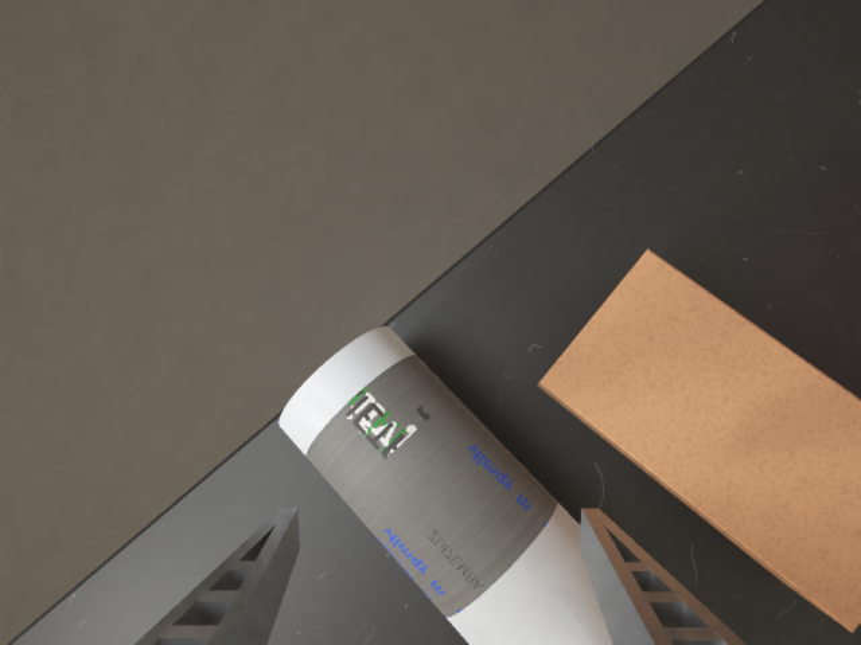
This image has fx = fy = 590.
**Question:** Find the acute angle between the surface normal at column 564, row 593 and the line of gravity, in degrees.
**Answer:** 36

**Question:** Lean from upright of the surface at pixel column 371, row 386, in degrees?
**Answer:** 64

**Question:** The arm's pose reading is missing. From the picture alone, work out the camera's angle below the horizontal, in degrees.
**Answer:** 78

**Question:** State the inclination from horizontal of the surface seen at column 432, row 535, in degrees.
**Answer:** 13

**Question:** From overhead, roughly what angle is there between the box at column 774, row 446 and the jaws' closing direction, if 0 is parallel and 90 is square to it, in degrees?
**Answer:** 40

